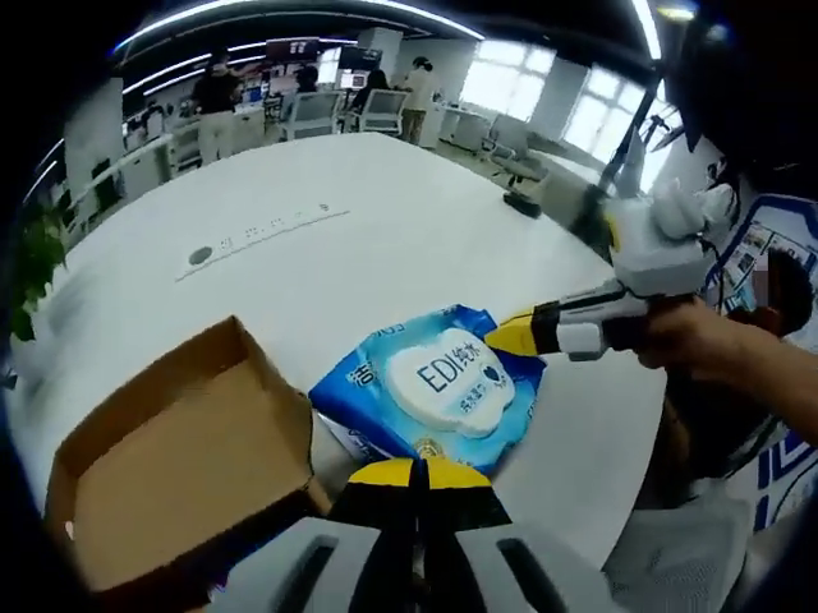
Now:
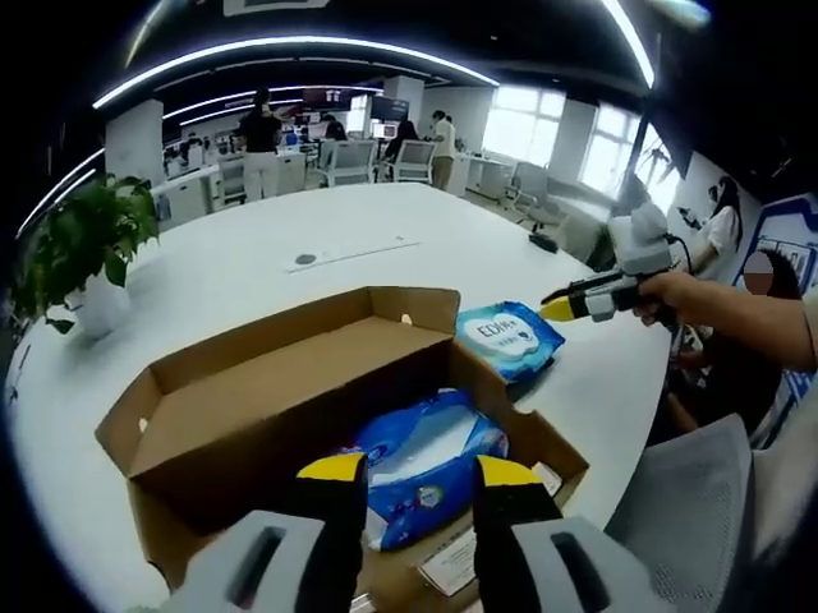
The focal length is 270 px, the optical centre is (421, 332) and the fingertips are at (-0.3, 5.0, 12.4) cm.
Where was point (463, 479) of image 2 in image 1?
out of view
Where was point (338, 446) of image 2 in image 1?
[213, 582]
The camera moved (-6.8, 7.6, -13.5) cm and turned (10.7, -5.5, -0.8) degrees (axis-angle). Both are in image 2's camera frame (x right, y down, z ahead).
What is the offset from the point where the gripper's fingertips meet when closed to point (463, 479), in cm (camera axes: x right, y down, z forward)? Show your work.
In image 1: out of view, so can't triangulate
Depth by eye ~ 16.9 cm
Right of the camera ~ 3.0 cm
Down from the camera ~ 10.4 cm
Offset = (right, down, depth) - fingertips = (3.0, 10.4, 16.9) - (-0.3, 5.0, 12.4) = (3.3, 5.4, 4.5) cm
Between the fingers? no
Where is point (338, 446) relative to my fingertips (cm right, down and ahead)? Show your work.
In image 1: (213, 582)
Lens distortion: too large to triangulate
Depth by eye ~ 19.4 cm
Right of the camera ~ -6.6 cm
Down from the camera ~ 9.0 cm
Offset = (right, down, depth) - fingertips = (-6.6, 9.0, 19.4) - (-0.3, 5.0, 12.4) = (-6.3, 4.0, 7.0) cm
Between the fingers? no
